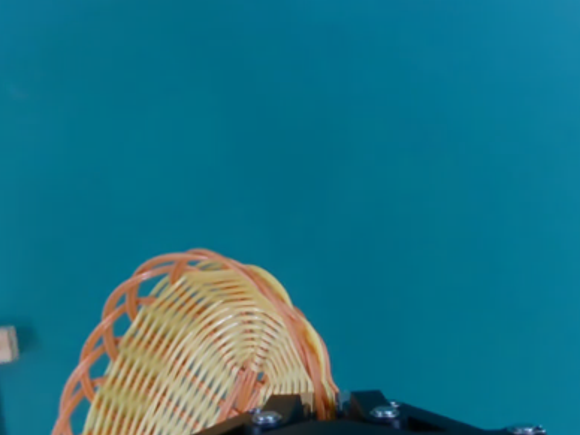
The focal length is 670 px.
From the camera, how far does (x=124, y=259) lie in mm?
487

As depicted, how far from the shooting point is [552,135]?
1.647ft

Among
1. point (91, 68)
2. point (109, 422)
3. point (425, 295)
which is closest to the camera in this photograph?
point (109, 422)

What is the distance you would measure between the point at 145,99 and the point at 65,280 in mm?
139

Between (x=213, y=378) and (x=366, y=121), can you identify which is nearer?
(x=213, y=378)

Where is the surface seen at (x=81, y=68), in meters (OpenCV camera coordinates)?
(-0.141, -0.102, 0.473)

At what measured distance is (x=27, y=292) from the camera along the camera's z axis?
1.590 feet

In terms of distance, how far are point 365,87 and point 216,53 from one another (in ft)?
0.356

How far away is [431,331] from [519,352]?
7.4 cm

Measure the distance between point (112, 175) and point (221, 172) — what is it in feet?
0.246

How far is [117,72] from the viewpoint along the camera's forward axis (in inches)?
18.71

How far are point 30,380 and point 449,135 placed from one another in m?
0.349

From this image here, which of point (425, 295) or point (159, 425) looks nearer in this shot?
point (159, 425)

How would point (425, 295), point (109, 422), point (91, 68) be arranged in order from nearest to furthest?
point (109, 422) < point (91, 68) < point (425, 295)

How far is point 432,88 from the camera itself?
0.492 m

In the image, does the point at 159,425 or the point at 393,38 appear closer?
the point at 159,425

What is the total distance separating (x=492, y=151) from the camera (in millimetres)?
500

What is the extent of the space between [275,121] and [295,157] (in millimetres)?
29

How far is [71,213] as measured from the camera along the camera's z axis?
482mm

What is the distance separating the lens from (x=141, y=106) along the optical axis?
479 millimetres

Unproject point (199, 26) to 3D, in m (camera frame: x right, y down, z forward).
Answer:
(-0.062, -0.132, 0.476)

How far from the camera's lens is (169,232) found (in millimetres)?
488

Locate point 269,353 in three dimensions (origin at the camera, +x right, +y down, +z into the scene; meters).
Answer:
(-0.007, 0.046, 0.227)
